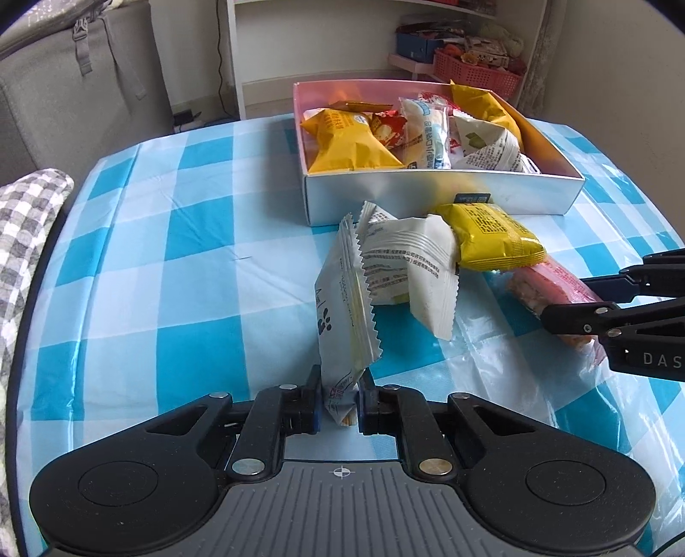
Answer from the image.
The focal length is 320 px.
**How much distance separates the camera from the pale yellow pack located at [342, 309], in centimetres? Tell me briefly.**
11.2 centimetres or so.

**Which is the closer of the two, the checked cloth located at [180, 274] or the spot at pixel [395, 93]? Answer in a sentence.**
Pretty sure it's the checked cloth located at [180, 274].

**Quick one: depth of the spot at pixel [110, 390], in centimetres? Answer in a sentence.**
I'd estimate 14.9 centimetres.

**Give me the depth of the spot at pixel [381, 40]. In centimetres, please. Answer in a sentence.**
It's roughly 97.6 centimetres from the lens.

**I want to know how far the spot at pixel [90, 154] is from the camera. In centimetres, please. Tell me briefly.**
Somewhere near 34.1 centimetres.

